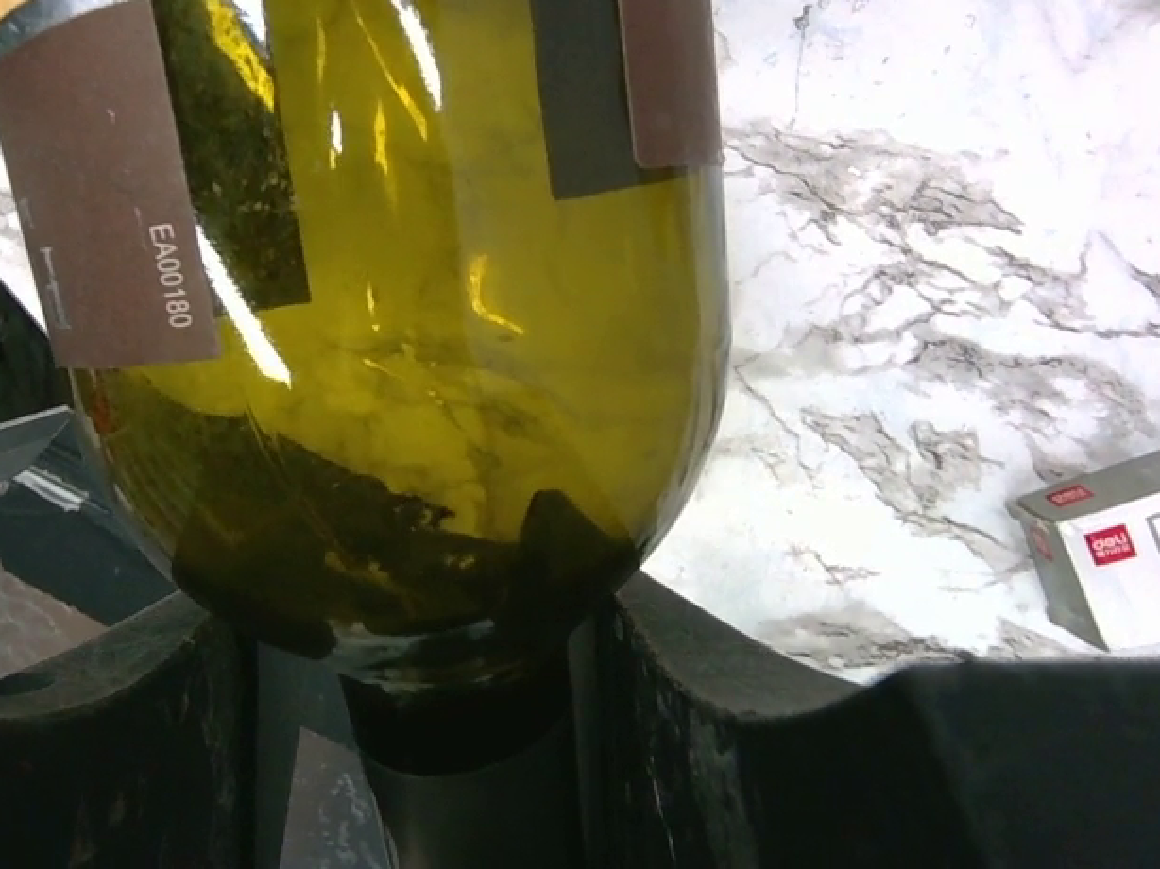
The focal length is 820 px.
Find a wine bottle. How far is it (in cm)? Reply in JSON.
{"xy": [393, 359], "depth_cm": 6.8}
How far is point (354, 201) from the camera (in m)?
0.064
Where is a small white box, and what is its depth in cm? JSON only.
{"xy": [1143, 529], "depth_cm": 27.6}
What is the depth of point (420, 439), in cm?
7.0
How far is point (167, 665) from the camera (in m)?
0.078
